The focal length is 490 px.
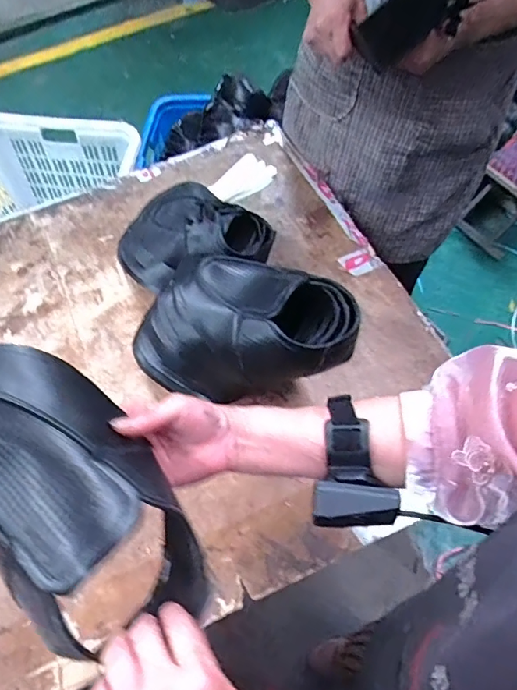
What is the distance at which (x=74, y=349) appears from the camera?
792 mm

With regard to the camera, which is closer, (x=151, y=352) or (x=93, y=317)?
(x=151, y=352)

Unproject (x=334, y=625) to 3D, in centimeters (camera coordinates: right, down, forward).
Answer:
(18.3, 67.9, 117.4)

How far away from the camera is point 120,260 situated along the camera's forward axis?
87.5 cm

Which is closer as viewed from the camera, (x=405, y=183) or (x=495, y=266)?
(x=405, y=183)

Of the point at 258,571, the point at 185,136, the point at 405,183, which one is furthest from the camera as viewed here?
the point at 185,136

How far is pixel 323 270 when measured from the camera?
88.8 cm

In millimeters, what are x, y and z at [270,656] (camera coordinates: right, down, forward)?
(27, 748, 1149)

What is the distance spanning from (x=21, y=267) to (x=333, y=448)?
2.363 feet

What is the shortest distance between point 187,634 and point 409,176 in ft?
2.754

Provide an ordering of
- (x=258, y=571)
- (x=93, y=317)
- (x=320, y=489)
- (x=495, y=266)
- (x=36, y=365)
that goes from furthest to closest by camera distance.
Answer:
(x=495, y=266) > (x=93, y=317) > (x=258, y=571) > (x=320, y=489) > (x=36, y=365)

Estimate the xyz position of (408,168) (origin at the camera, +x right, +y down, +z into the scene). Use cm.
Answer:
(26.1, -30.7, 90.2)

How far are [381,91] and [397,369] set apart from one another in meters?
0.439

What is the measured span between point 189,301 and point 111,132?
1.157m

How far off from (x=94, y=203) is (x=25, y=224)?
0.139m

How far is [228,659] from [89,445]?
3.440 feet

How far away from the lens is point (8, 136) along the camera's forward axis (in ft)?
5.204

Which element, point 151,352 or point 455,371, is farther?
point 151,352

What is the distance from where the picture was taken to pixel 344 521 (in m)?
0.393

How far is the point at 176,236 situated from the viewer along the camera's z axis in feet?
2.590

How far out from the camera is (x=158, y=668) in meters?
0.290

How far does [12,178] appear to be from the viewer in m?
1.682

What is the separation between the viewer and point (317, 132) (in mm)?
935
